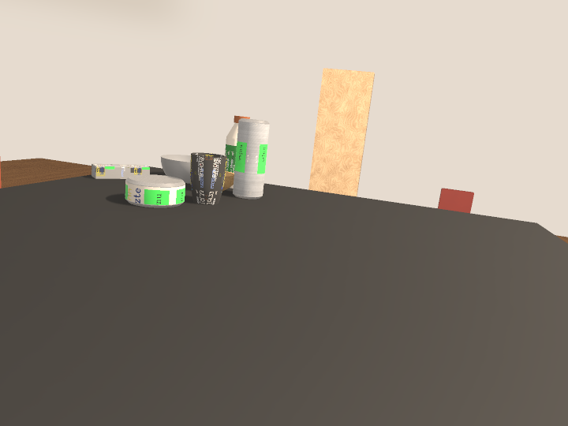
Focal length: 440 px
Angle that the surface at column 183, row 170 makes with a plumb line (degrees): 18
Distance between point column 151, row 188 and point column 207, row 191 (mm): 88
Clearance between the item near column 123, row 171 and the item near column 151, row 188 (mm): 150
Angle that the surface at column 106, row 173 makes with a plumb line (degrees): 0
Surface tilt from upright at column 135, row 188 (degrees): 1
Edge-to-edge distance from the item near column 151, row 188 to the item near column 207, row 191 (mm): 10
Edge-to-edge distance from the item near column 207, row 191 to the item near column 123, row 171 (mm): 179
